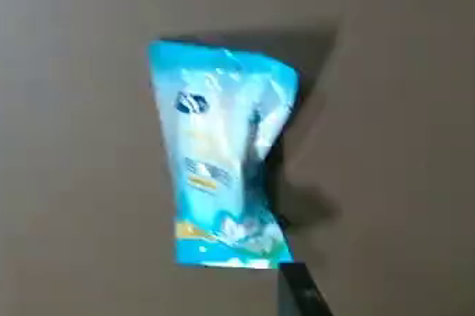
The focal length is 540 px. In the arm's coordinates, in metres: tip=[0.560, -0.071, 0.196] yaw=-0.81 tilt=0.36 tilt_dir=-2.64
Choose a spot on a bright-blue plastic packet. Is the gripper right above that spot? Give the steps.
Bright-blue plastic packet: at (223, 99)
Spot straight below the gripper: (179, 26)
Offset right in the image ≈ 0.029 m
Offset up in the image ≈ -0.043 m
Image right, in the arm's axes = (cos(yaw), sin(yaw)) = (cos(-0.81), sin(-0.81)) = (0.689, -0.724)
Image up, in the arm's axes = (-sin(yaw), cos(yaw)) = (0.724, 0.689)
Move = offset right * image right + offset up * image up = 0.029 * (0.689, -0.724) + (-0.043) * (0.724, 0.689) = (-0.011, -0.051) m
Target = tip + move = (0.560, -0.071) + (-0.011, -0.051) = (0.549, -0.122) m
Distance to move = sqrt((-0.011)^2 + (-0.051)^2) = 0.052 m
Lined up (within 0.02 m)? 0.052 >= 0.02, so no
